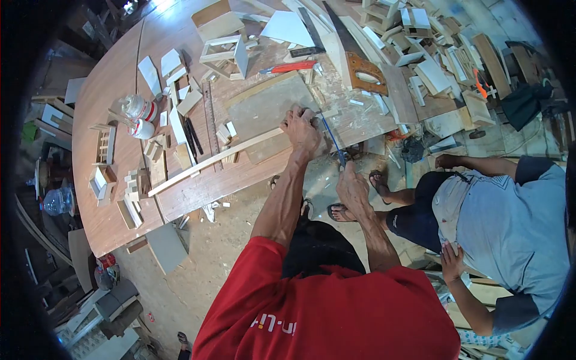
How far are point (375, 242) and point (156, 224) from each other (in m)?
0.68

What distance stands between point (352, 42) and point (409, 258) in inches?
69.22

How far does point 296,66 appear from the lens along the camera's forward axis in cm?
46.9

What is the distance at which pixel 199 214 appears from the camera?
125.9 cm

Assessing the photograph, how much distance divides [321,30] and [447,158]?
773 millimetres

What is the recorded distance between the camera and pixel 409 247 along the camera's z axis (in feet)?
4.55

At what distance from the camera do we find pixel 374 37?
0.47 meters

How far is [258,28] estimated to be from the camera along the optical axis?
0.47m

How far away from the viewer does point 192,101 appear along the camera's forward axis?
0.47 m

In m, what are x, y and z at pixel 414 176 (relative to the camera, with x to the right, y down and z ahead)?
(0.963, -0.078, 1.306)

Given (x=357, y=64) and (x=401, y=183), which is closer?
(x=357, y=64)

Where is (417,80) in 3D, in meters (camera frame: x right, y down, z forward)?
(0.424, -0.375, 0.473)

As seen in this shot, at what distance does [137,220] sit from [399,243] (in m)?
1.77

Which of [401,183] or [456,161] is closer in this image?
[456,161]

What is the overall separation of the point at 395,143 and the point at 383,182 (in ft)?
1.07

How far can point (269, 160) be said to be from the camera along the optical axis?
500 millimetres

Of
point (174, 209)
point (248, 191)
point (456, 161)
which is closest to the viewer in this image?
point (174, 209)

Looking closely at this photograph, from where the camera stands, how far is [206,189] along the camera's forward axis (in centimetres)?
50.3

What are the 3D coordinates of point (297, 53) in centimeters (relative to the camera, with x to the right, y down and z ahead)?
(-0.3, -42.2, 47.5)

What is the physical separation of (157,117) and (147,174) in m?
0.20

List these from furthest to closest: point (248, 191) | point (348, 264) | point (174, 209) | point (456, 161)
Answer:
point (248, 191)
point (456, 161)
point (174, 209)
point (348, 264)

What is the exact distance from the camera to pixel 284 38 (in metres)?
0.47
